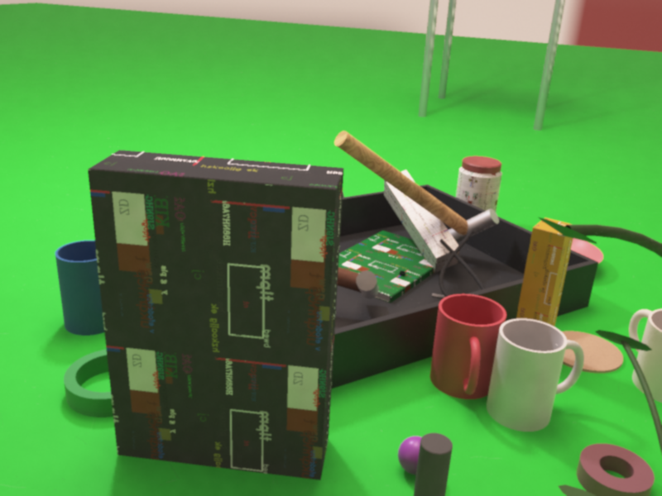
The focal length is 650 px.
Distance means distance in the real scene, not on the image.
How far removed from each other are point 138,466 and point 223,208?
286 millimetres

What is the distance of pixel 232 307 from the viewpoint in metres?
0.57

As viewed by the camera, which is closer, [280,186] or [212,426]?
[280,186]

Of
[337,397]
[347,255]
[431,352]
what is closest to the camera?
[337,397]

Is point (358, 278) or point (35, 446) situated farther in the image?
point (358, 278)

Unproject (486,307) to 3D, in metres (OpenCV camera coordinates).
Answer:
(0.188, 0.072, 0.790)

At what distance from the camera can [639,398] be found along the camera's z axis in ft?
2.57

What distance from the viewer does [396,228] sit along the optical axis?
1247 mm

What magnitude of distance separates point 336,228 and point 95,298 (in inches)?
16.82

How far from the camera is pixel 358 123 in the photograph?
2.08 metres

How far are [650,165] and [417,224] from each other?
3.358 ft

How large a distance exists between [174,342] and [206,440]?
110 mm

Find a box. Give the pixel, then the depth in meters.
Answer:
(218,307), 0.570 meters

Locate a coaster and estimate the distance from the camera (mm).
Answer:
(595, 353), 864 mm

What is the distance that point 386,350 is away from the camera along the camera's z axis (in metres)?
0.80

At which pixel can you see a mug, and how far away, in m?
[529, 374], 0.687 m

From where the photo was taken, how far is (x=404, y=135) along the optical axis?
77.19 inches

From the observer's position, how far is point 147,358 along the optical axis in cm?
60.0

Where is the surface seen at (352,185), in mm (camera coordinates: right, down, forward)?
(48, -142, 1487)

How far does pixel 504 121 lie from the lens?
86.76 inches
